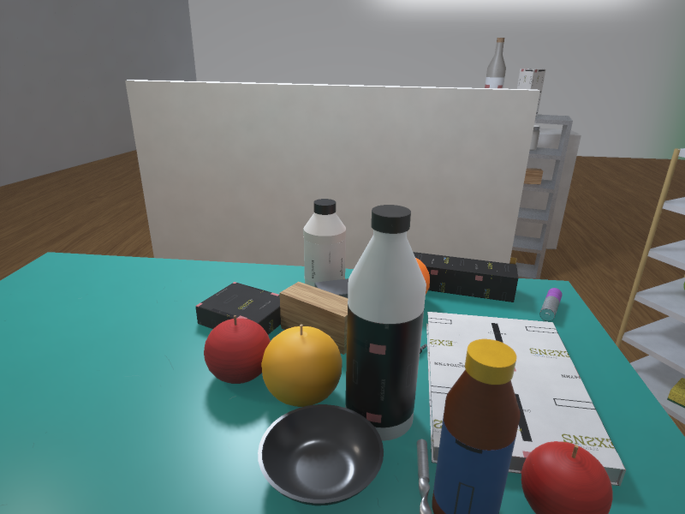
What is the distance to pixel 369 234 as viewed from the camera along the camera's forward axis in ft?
3.538

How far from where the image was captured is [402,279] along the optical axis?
35.9cm

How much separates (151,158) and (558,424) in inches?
37.89

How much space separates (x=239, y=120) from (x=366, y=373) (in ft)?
2.500

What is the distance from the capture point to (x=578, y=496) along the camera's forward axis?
31.4 cm

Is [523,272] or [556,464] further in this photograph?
[523,272]

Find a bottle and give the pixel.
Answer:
[324,244]

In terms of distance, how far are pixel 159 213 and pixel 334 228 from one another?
640 millimetres

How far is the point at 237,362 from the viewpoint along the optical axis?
1.472 ft

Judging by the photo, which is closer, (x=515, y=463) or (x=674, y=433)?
(x=515, y=463)

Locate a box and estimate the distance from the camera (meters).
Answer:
(241,306), 0.570 meters

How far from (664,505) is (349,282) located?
294mm

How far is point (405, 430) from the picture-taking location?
42.1cm

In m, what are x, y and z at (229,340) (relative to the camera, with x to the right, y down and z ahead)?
(-0.109, 0.080, 0.452)

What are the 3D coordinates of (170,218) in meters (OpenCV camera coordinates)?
(-0.404, -0.092, 1.110)

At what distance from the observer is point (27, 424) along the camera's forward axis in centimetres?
42.5

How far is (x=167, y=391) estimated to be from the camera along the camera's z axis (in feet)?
1.539

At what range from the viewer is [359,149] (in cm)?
100.2

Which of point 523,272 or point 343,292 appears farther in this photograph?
point 523,272
